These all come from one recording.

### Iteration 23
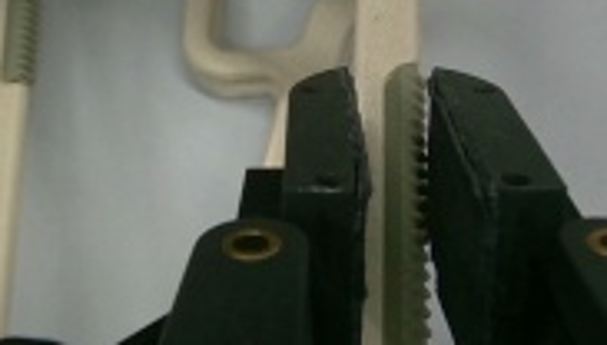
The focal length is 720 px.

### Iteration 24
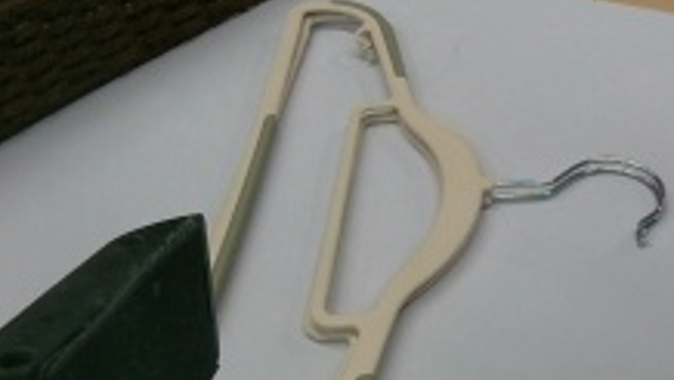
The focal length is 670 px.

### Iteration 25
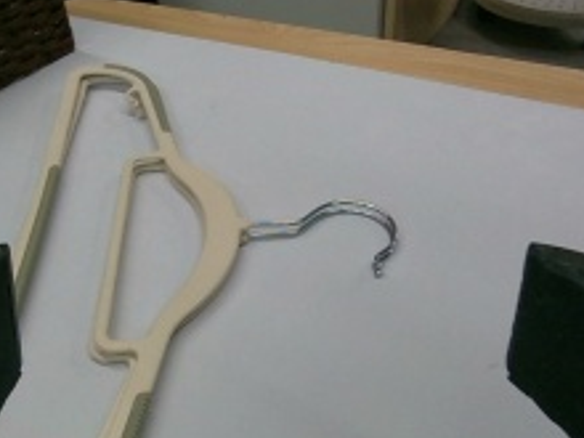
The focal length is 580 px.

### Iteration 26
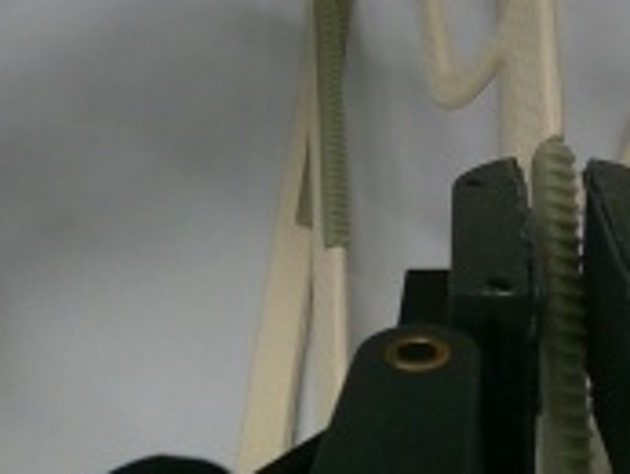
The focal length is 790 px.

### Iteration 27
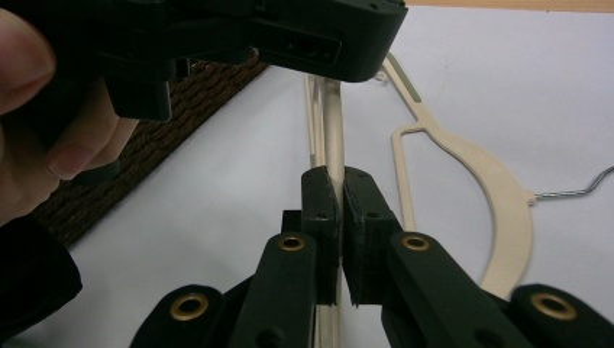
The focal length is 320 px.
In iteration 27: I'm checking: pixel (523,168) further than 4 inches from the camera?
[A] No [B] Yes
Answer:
B
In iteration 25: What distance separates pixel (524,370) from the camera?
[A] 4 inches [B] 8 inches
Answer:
A
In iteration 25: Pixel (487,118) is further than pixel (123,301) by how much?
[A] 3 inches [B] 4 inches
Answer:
B
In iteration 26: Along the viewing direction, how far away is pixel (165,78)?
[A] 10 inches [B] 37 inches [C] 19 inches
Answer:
A
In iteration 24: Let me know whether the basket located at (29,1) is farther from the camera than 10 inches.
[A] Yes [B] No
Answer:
A
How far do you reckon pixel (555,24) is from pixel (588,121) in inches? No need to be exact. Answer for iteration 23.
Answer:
1 inch.
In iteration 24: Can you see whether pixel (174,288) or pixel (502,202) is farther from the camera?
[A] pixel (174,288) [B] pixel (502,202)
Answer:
B
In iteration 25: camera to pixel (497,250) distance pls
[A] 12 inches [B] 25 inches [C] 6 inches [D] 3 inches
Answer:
A
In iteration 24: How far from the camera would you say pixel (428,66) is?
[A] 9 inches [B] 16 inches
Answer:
B
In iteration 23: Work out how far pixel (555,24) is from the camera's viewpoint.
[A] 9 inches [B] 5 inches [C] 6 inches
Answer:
C
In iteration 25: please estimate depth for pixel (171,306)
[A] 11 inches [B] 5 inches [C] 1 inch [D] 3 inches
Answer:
A
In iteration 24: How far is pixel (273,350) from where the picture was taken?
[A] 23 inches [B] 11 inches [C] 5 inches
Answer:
B
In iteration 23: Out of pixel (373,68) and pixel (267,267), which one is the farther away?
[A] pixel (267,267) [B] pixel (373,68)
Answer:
B
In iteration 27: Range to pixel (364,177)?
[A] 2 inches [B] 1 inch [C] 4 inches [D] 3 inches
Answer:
C
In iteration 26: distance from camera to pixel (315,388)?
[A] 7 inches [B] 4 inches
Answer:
A
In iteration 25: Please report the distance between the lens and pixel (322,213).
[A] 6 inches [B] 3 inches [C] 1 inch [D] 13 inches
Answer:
D
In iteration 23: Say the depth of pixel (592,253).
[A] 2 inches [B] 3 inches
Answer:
B
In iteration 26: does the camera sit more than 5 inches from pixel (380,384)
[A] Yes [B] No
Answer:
B
